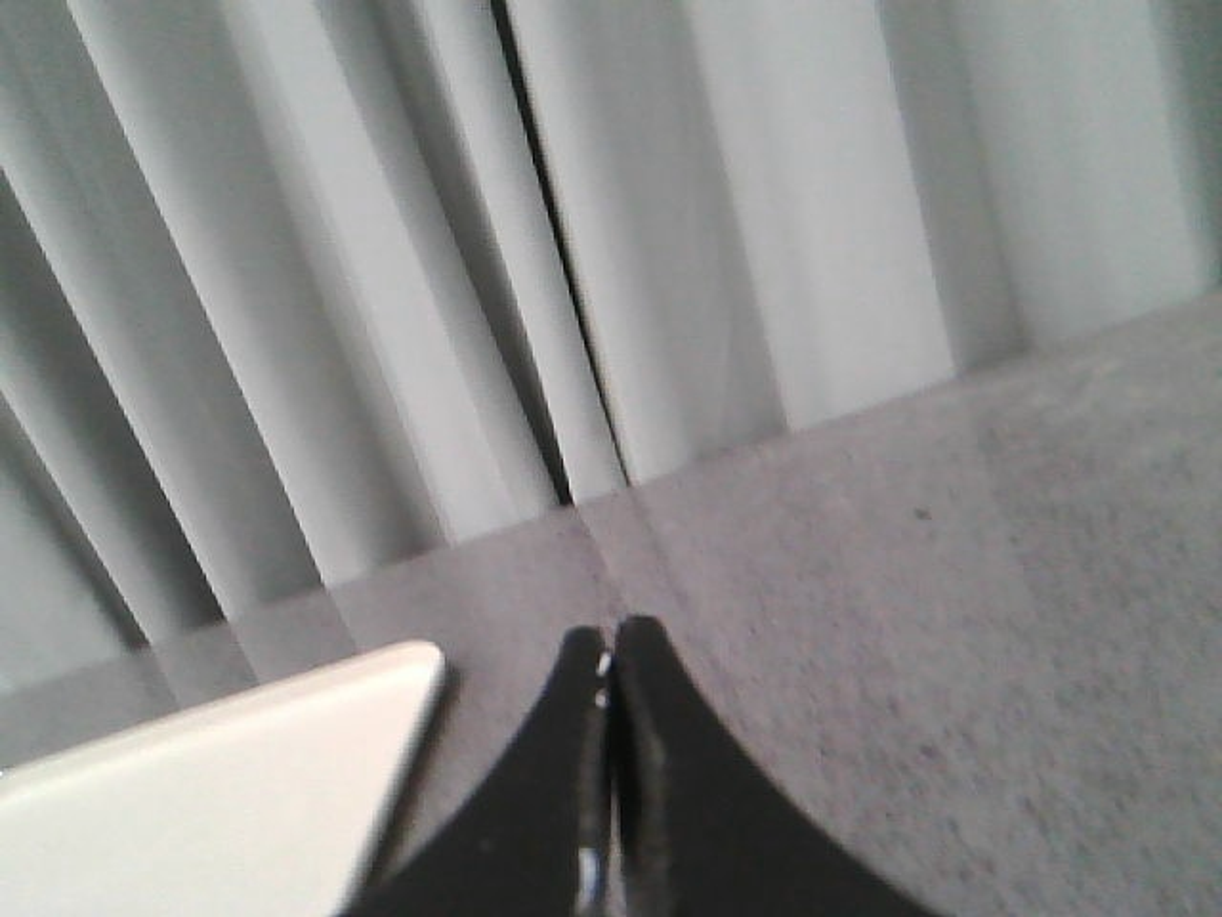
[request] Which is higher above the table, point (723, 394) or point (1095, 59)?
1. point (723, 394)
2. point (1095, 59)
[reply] 2
